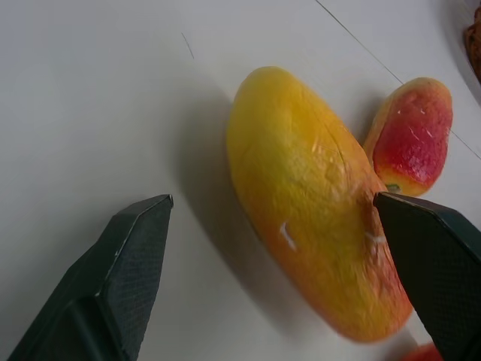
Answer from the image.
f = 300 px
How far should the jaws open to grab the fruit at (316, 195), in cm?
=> That'd be about 4.5 cm.
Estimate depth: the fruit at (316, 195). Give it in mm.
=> About 89 mm.
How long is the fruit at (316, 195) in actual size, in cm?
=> Looks like 9.8 cm.
